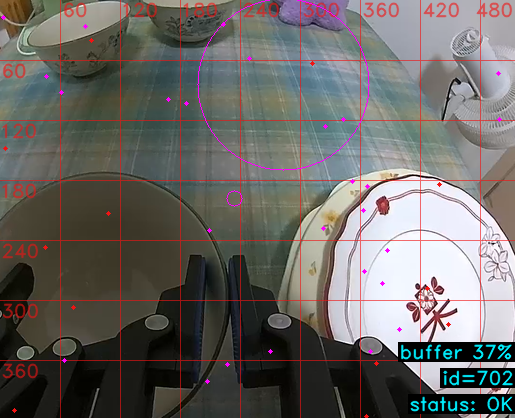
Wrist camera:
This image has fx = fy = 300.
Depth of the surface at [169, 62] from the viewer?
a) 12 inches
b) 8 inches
a
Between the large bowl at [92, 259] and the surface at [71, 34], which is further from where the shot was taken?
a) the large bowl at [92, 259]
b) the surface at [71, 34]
b
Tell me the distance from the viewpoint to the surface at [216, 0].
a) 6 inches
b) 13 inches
b
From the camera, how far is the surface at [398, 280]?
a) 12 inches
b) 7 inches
b
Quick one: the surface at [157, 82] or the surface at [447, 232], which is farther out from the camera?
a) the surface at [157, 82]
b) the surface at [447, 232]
a
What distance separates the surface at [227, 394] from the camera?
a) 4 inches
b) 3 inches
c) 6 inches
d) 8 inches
c
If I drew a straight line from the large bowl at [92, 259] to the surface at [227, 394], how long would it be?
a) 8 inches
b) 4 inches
b
